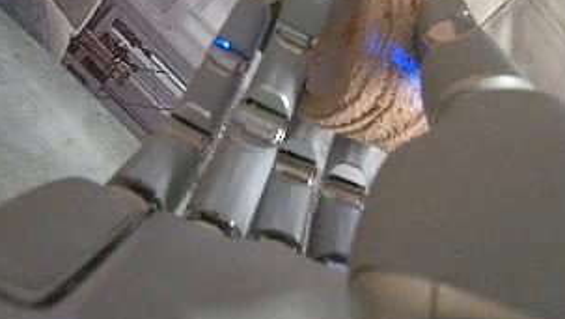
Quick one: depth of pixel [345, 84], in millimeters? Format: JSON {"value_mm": 119}
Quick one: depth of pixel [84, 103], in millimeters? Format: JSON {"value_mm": 698}
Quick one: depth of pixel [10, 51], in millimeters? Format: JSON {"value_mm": 628}
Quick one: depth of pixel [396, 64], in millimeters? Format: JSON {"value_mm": 116}
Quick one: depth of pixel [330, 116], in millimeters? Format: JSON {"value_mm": 123}
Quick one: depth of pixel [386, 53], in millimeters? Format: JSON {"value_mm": 116}
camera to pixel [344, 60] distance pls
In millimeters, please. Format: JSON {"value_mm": 121}
